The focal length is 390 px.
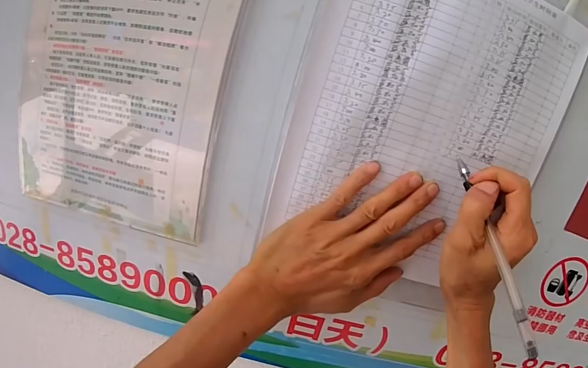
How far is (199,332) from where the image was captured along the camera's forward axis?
0.892ft

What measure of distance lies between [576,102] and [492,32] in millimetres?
102

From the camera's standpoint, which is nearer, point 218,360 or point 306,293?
point 218,360

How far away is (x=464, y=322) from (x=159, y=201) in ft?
0.93

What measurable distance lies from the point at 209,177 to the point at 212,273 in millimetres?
100

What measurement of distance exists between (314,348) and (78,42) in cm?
38.1

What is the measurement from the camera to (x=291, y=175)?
0.31 m

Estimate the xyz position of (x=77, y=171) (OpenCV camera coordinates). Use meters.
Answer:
(-0.207, -0.019, 0.331)

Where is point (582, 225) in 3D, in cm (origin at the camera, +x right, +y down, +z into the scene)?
(28.0, 3.1, 30.2)

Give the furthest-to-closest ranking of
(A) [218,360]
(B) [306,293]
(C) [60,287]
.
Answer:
(C) [60,287], (B) [306,293], (A) [218,360]

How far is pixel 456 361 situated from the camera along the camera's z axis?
28.7 cm

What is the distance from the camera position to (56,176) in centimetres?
33.6

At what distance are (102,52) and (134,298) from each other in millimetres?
254

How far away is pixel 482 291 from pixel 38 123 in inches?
16.88

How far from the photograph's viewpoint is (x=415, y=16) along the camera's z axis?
0.26 m

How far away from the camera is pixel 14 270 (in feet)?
1.32

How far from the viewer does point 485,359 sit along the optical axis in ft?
0.93

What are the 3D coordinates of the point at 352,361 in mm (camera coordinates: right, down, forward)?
(61, 192, 388)

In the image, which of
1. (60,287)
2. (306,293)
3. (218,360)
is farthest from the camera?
(60,287)

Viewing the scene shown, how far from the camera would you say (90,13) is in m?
0.28

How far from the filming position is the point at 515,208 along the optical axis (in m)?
0.24
